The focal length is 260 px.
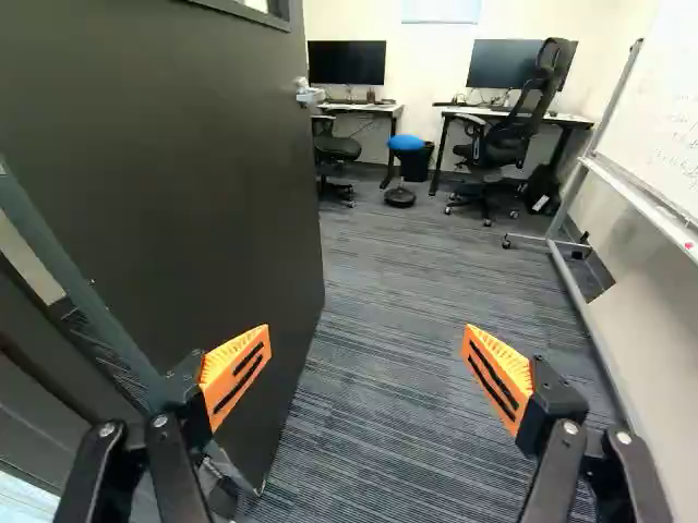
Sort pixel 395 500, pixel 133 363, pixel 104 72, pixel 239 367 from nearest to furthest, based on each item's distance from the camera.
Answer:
pixel 239 367, pixel 104 72, pixel 133 363, pixel 395 500

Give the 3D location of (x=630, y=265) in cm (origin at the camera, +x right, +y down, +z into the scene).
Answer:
(150.6, -4.1, 140.7)

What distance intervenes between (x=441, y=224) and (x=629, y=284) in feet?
4.13

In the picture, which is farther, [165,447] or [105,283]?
[105,283]

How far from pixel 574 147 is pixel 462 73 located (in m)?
1.25

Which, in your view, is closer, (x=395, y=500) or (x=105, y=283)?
(x=105, y=283)

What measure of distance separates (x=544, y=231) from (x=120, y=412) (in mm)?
2674

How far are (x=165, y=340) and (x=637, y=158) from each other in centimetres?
176.3

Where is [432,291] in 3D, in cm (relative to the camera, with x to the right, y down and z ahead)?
(44.4, 11.2, 156.4)

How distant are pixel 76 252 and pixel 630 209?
227.3 cm

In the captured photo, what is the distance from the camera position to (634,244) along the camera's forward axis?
4.645 ft

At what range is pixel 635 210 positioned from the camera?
145.2 cm

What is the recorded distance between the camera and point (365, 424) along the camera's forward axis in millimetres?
979

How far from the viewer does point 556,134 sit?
8.193ft

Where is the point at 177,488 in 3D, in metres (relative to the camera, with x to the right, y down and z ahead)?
(-0.058, 0.069, 0.081)

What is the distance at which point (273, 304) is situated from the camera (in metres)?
0.75

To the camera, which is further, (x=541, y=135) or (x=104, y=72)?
(x=541, y=135)

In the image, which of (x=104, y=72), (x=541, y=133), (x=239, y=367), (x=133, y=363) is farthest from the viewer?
(x=541, y=133)

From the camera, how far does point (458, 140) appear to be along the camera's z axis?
9.250 feet

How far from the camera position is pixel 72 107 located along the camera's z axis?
0.760 feet

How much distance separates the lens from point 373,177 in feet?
10.28

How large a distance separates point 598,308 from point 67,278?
1.90 m

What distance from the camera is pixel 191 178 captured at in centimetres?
38.5
